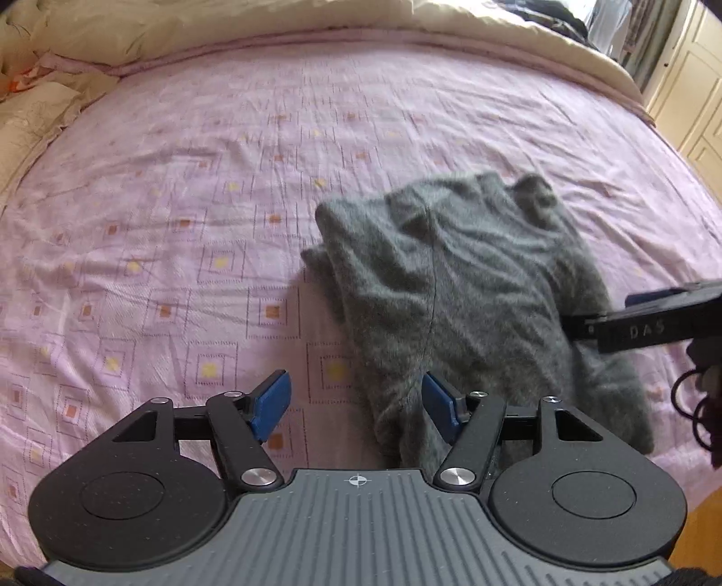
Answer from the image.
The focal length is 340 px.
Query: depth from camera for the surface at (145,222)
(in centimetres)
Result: ~25.3 centimetres
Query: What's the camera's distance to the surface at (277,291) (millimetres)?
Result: ~226 millimetres
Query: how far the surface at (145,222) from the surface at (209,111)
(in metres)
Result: ~0.201 metres
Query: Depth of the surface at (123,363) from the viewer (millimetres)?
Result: ~191 millimetres
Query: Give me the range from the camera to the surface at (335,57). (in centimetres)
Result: ~46.9 centimetres
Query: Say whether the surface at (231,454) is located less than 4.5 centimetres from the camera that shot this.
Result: No
